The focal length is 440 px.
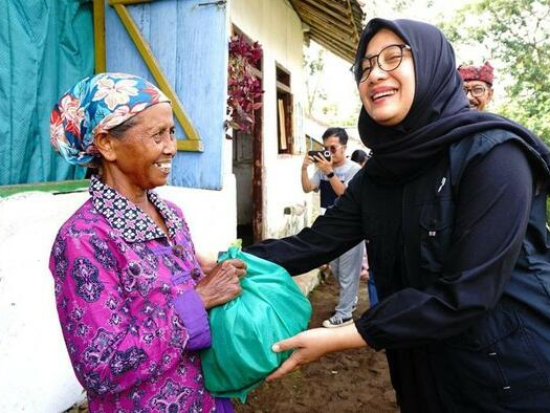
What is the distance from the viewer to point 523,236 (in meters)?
1.18

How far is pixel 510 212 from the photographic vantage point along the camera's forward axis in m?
1.15

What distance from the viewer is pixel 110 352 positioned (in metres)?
1.15

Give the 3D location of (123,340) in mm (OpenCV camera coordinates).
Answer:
(-387, 342, 1169)

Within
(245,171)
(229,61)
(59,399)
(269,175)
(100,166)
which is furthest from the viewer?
(245,171)

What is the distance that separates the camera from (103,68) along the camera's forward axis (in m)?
3.09

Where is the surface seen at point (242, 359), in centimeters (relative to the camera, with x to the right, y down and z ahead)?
(-9, 43, 126)

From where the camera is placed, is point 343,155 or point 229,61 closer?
point 229,61

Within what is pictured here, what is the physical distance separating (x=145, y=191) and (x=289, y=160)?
6.06 m

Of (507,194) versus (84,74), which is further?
(84,74)

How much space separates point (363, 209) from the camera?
5.45ft

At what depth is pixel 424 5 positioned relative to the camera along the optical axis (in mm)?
18459

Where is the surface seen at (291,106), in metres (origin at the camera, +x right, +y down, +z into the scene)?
(0.29, -1.70, 7.55)

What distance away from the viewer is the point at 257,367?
1.27 metres

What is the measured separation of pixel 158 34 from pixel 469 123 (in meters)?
2.52

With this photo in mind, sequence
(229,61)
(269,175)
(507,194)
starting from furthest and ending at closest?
(269,175) → (229,61) → (507,194)

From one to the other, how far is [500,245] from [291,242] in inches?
34.6

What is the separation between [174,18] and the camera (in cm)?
313

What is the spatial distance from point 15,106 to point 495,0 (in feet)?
51.1

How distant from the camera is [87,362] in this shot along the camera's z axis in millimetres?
1152

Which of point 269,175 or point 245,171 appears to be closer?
point 269,175

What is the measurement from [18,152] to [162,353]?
1.71 meters

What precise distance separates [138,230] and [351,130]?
15728 mm
